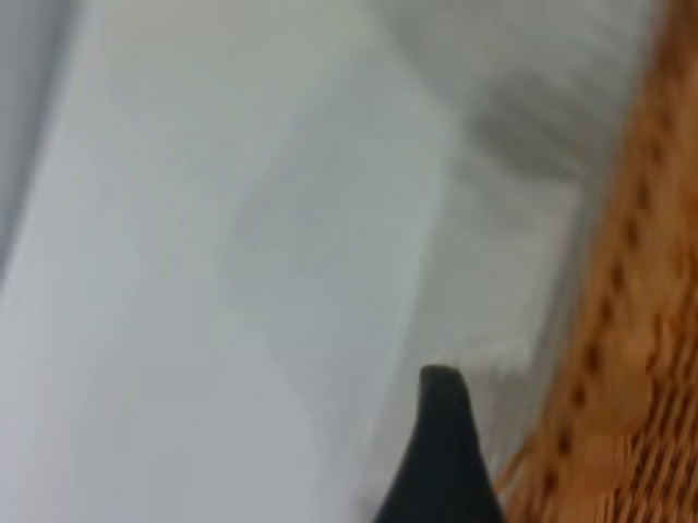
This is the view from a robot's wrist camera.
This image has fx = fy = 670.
Q1. What's the distance from my viewpoint to the spot at pixel (532, 258), in centimeters? Use a full sentence.
A1. In this image, the depth of the spot at pixel (532, 258) is roughly 25.3 cm.

Q2. Which has more distance from the camera: the spot at pixel (473, 305) or the spot at pixel (263, 215)? Use a full sentence.
A2. In terms of distance to the camera, between the spot at pixel (263, 215) and the spot at pixel (473, 305) the larger belongs to the spot at pixel (263, 215).

Q3. Based on this photo, what's the distance between the spot at pixel (275, 182) and the spot at pixel (473, 305), in centimeters? Use a full sentence.
A3. The actual distance between the spot at pixel (275, 182) and the spot at pixel (473, 305) is close to 10.7 cm.

Q4. Is the spot at pixel (449, 338) nearer the camera than the spot at pixel (57, 33), or is it the reverse? Use a full sentence.
A4. Of the spot at pixel (57, 33) and the spot at pixel (449, 338), the one nearer the lens is the spot at pixel (449, 338).

Q5. In this picture, how far from the camera is the spot at pixel (574, 22), in centimeters? Use a full sentence.
A5. The range from the camera to the spot at pixel (574, 22) is 25.2 cm.

Q6. Tell me how far it is between the spot at pixel (449, 338) and the spot at pixel (532, 258). Answer in centimeters. Use a full sentence.
A6. The spot at pixel (449, 338) and the spot at pixel (532, 258) are 4.4 cm apart.

